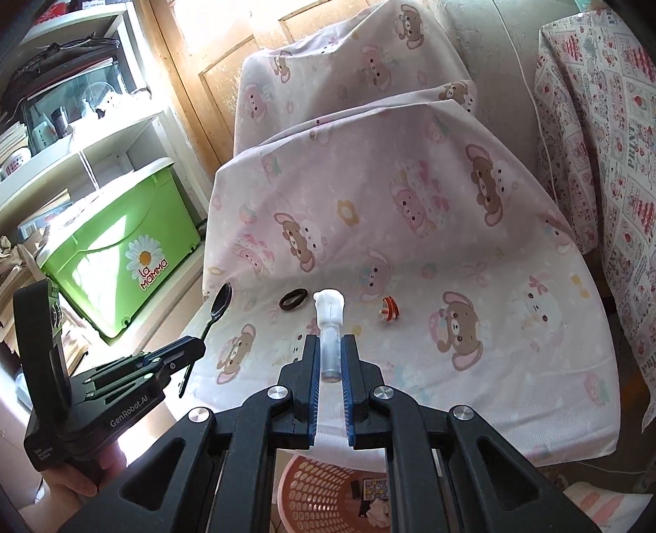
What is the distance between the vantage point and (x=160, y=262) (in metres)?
0.557

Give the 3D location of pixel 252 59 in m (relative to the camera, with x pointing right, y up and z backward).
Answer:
(-0.159, 0.437, -0.397)

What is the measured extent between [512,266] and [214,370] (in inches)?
15.64

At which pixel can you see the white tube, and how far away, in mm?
[330, 328], 134 mm

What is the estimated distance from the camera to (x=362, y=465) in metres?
0.164

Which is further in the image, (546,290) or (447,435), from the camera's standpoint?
(546,290)

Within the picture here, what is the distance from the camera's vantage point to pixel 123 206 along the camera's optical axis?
1.453 feet

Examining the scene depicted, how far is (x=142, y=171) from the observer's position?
0.481m

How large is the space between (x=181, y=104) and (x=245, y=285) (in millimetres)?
665

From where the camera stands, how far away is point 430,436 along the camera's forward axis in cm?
6.2

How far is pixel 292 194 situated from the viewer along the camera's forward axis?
326mm

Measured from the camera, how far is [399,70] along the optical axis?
333 mm

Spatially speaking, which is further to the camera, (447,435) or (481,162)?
(481,162)

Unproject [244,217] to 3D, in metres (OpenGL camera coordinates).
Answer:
(-0.119, 0.071, -0.351)

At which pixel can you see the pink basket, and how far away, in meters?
[312, 495], 0.350 meters

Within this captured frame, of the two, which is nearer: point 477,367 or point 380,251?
point 477,367

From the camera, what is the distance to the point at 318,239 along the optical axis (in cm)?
35.4

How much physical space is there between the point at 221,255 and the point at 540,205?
18.81 inches

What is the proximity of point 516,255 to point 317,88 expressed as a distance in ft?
1.333
